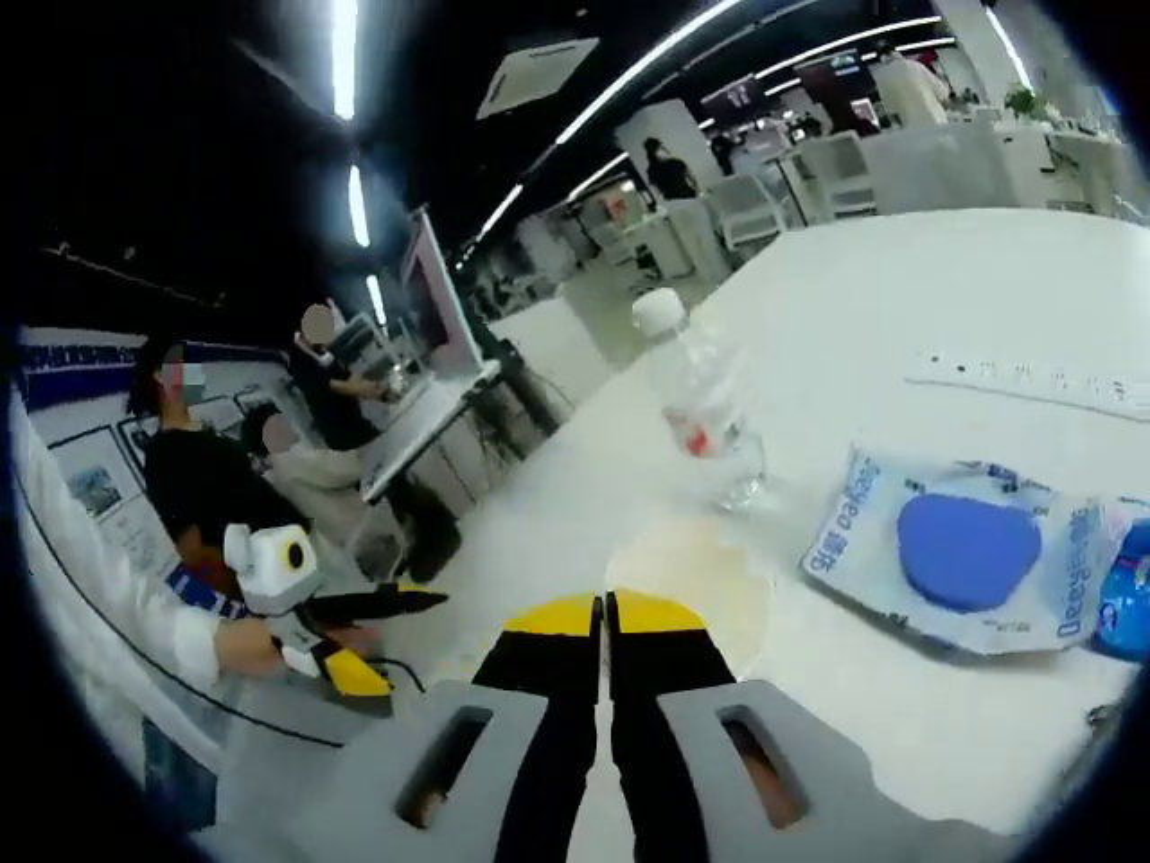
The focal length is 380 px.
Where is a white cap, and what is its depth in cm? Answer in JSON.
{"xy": [656, 313], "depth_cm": 22.3}
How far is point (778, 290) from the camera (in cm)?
56.6
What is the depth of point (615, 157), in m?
4.379
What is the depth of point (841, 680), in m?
0.135
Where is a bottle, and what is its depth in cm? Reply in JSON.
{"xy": [692, 367], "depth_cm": 22.9}
